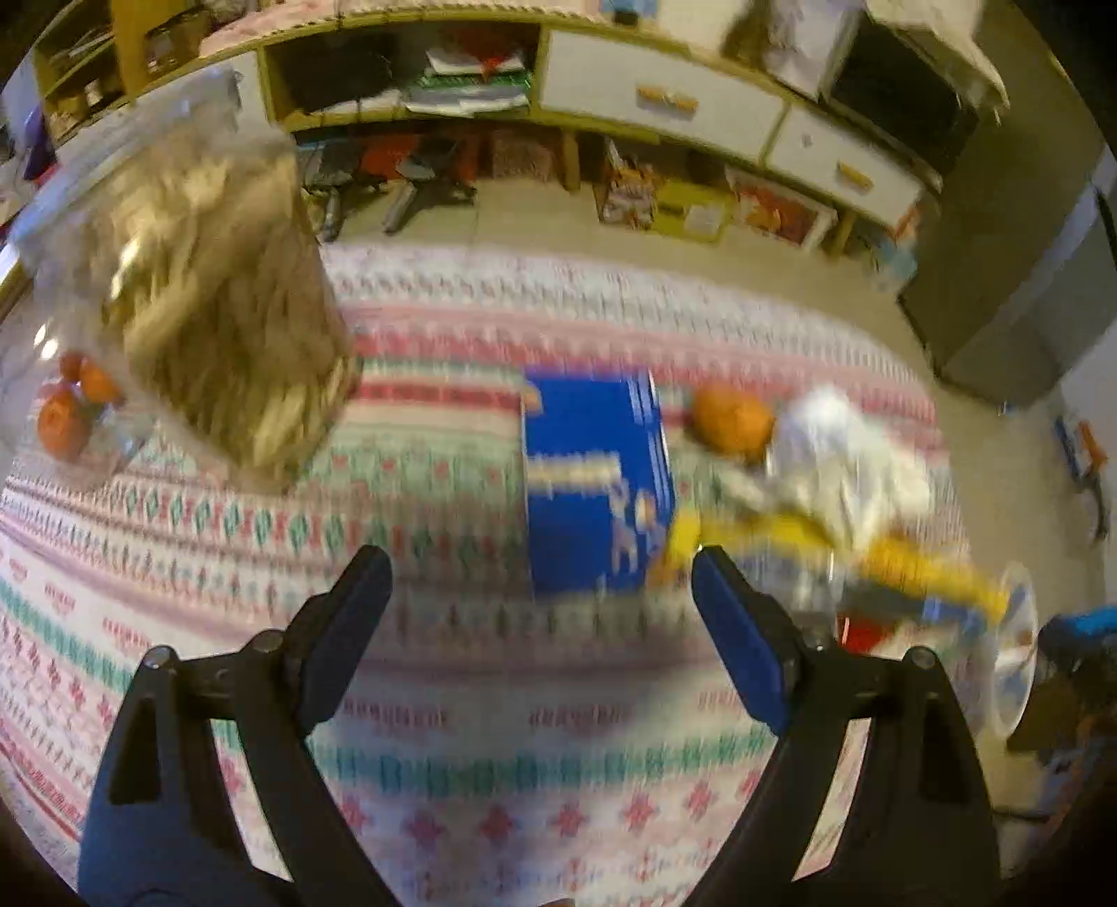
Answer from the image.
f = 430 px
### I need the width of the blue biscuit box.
Measured across, the blue biscuit box comes to 55 millimeters.

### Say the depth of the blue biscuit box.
The blue biscuit box lies at roughly 161 millimeters from the camera.

